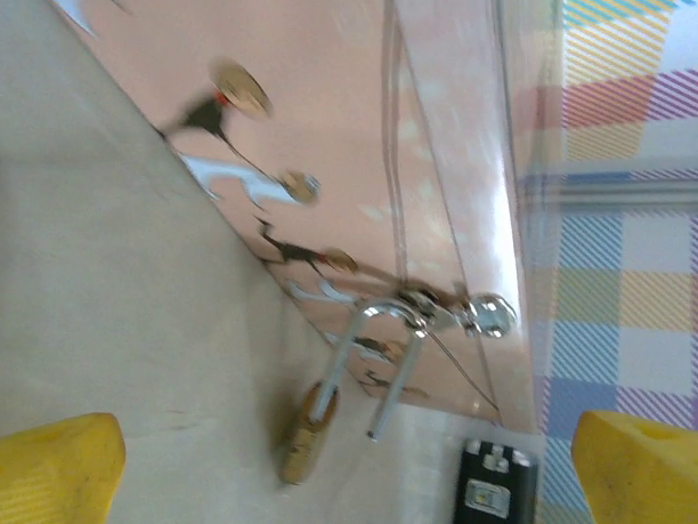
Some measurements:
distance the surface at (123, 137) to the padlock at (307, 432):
0.108 m
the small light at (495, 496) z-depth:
0.439 m
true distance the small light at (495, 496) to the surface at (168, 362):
0.425 m
